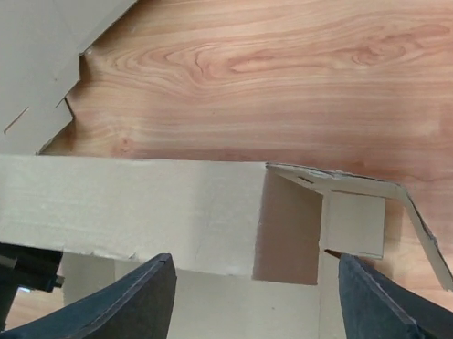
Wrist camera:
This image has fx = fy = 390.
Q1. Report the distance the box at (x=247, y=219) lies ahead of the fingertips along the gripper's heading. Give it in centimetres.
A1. Along the gripper's pointing direction, the box at (x=247, y=219) lies ahead of the fingertips by 4.3 centimetres.

